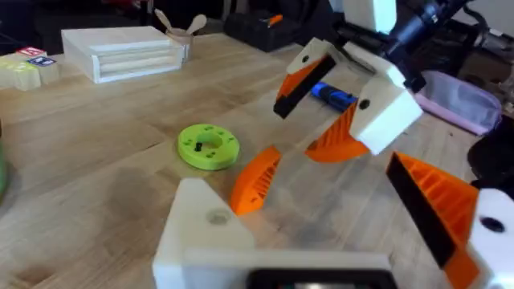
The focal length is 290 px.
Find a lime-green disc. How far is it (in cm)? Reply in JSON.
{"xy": [207, 144], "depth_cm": 44.6}
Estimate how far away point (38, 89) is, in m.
0.462
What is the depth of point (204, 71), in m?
0.666
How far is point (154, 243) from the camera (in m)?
0.303
